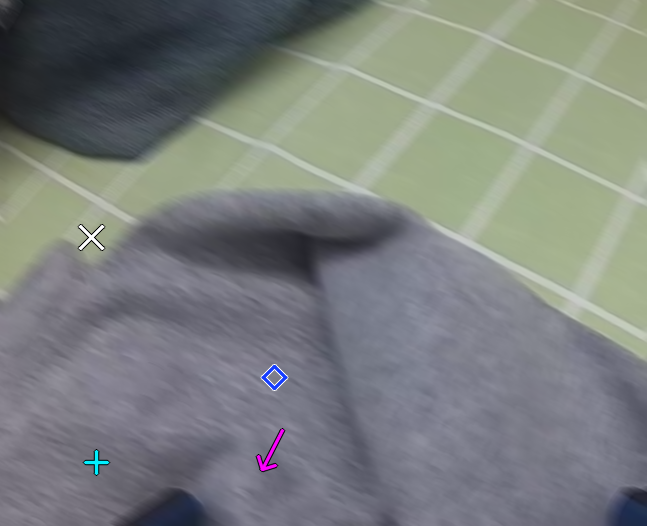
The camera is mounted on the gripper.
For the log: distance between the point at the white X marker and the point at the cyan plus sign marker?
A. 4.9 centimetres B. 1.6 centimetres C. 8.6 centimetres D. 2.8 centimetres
C
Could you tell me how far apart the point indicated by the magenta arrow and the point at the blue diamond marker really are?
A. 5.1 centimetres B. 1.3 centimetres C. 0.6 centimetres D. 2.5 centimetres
D
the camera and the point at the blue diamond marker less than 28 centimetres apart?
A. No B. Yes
B
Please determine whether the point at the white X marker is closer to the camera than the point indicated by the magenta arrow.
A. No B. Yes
A
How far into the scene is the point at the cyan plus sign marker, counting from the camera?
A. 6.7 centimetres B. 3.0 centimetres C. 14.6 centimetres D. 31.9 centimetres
C
